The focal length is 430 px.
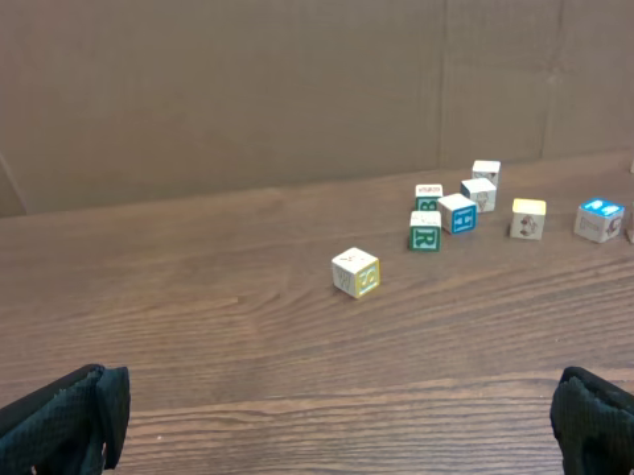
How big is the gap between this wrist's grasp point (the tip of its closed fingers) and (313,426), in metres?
0.20

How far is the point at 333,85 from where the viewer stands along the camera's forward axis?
572 millimetres

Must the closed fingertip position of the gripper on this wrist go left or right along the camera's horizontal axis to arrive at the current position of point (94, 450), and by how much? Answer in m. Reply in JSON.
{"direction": "left", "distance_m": 0.046}

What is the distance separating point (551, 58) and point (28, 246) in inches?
28.21

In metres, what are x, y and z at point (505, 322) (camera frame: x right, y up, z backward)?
(0.151, -0.068, -0.339)

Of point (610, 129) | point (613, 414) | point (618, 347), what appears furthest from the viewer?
point (610, 129)

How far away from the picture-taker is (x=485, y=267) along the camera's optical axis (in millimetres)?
405

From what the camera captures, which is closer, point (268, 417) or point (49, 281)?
point (268, 417)

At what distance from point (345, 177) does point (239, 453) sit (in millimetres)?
441

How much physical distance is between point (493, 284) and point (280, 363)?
201 mm

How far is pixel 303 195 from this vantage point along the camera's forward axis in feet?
1.93

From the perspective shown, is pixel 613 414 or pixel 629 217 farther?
pixel 629 217

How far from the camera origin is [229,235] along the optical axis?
0.52 metres

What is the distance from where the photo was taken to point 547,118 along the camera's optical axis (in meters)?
0.58

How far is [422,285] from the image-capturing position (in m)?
0.39

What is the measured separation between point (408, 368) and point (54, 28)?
23.59 inches

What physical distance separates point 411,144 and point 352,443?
44.6cm

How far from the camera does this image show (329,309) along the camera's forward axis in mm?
378

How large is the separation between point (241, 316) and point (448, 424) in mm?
195

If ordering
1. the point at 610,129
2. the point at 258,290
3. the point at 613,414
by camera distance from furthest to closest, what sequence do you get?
the point at 610,129
the point at 258,290
the point at 613,414

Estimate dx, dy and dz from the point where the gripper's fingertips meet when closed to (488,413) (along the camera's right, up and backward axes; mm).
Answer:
(109, -79, -176)

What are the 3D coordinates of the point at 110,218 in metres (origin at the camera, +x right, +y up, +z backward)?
(-0.287, 0.027, -0.598)

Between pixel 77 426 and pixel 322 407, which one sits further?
pixel 322 407

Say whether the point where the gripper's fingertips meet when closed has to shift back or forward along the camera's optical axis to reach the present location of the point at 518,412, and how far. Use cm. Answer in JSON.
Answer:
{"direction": "forward", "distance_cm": 17.4}

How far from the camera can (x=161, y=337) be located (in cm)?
37.0

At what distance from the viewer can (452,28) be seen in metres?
0.53

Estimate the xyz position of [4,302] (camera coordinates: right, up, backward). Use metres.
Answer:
(-0.322, -0.068, -0.443)
